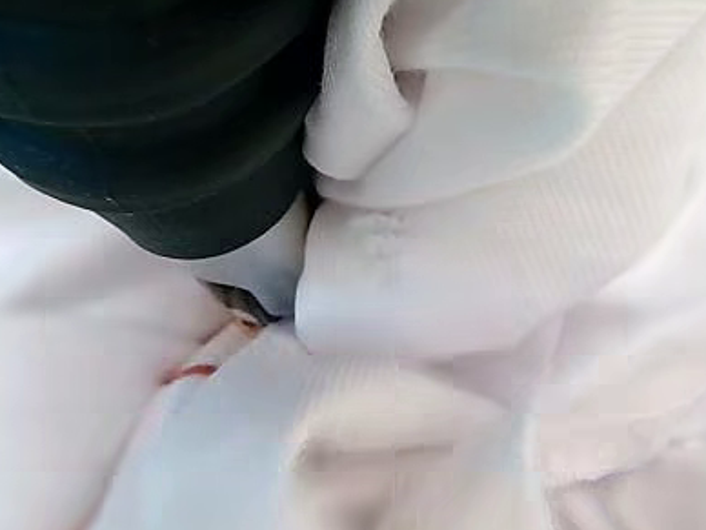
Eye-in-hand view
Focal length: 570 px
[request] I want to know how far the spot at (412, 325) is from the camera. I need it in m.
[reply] 0.07 m.
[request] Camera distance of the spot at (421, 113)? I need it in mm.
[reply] 62 mm.
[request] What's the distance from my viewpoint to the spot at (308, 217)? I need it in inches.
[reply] 3 in.
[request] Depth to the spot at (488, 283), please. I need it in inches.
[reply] 3 in.
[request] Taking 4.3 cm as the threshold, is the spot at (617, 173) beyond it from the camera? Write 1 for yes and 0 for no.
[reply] 1
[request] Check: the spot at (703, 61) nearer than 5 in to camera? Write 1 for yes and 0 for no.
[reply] 1
